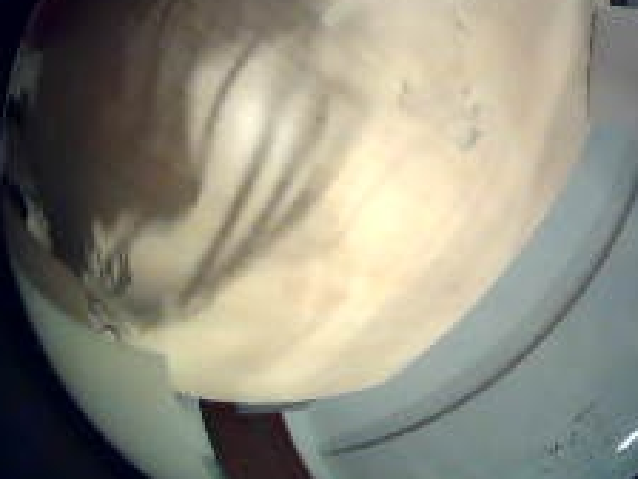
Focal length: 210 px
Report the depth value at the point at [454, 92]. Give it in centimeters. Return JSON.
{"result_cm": 6.2}
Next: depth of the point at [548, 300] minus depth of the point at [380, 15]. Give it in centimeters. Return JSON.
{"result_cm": 38.1}
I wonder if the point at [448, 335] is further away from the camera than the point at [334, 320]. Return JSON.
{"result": true}
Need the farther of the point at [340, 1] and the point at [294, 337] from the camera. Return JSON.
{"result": "point at [294, 337]"}
